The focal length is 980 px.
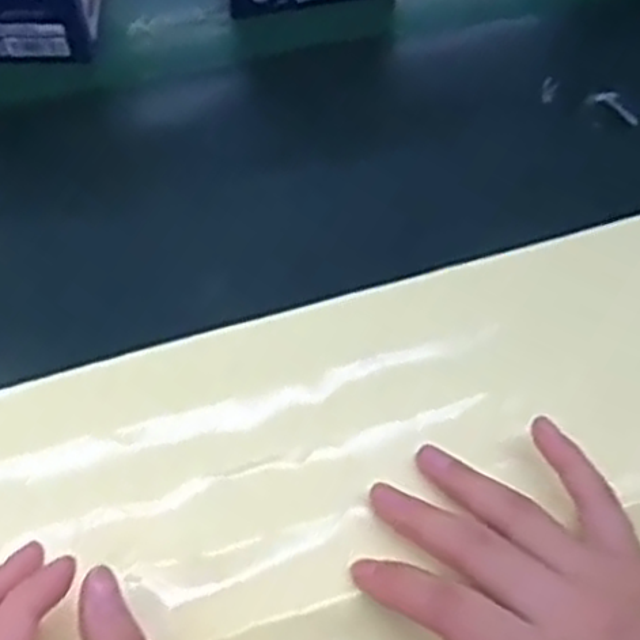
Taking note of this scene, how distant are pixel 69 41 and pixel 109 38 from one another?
0.087 ft

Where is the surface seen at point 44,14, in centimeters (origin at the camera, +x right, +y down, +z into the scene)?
(-12.1, -13.4, 41.7)

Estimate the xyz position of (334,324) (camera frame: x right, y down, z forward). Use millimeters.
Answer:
(6, 1, 394)

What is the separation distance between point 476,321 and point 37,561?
19.2 cm

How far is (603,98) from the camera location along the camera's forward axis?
17.28 inches

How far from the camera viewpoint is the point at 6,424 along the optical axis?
1.224ft

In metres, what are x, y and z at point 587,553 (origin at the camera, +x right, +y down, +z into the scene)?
(0.089, 0.077, 0.331)

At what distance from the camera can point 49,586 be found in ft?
0.970

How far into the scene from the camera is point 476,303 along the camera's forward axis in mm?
400

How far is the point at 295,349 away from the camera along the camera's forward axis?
15.43 inches

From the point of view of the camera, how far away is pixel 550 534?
335mm

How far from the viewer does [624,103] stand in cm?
43.7

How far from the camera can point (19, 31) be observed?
426 millimetres

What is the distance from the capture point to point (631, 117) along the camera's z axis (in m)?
0.433
